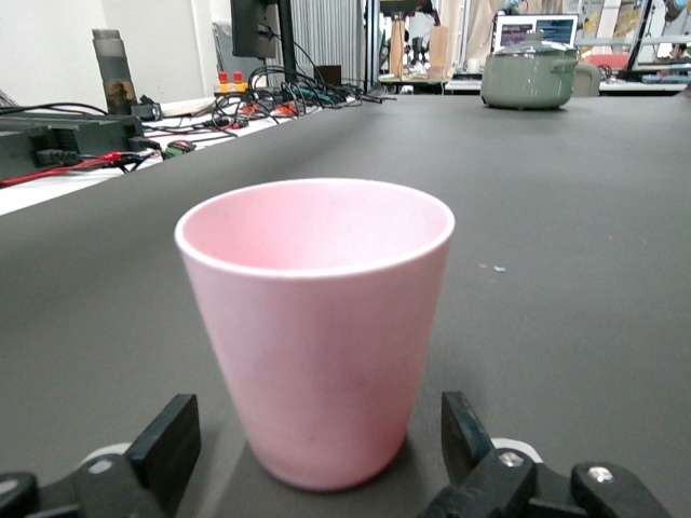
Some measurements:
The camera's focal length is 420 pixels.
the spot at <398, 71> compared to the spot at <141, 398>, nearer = The spot at <141, 398>
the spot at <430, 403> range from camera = 16.4 centimetres
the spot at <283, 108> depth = 115.5 centimetres
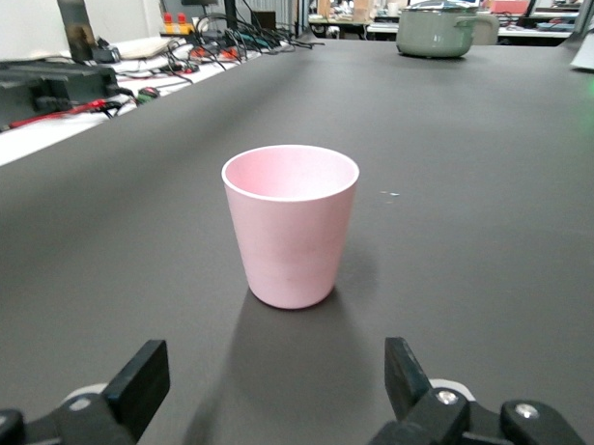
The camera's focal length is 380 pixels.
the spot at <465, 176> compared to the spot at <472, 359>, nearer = The spot at <472, 359>
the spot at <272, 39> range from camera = 144.6 centimetres
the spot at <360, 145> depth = 48.5 centimetres
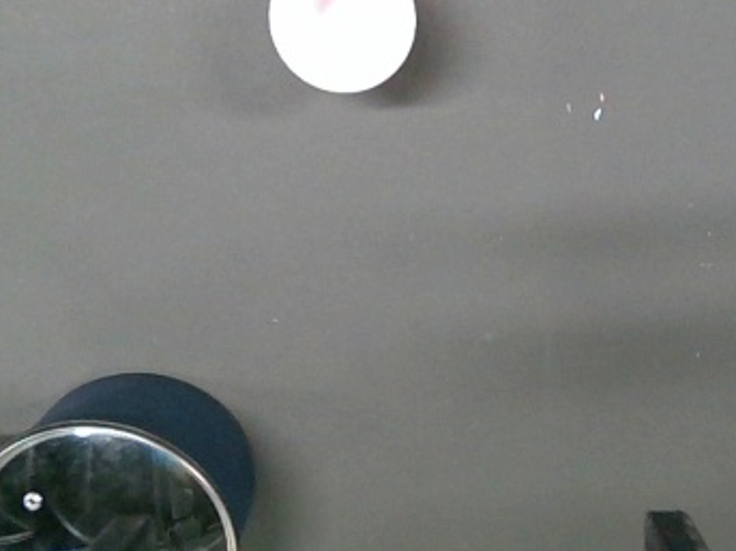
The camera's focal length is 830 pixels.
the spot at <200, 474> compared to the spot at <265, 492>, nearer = The spot at <200, 474>
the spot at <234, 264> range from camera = 57.1 centimetres
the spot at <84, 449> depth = 54.5 centimetres
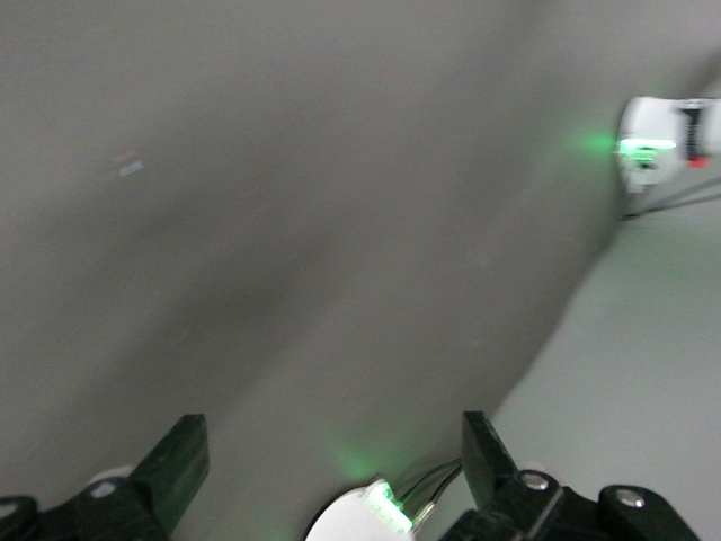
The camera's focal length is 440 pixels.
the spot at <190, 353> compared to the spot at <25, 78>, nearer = The spot at <25, 78>
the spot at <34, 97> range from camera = 32.1 centimetres
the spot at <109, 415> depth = 40.8 centimetres
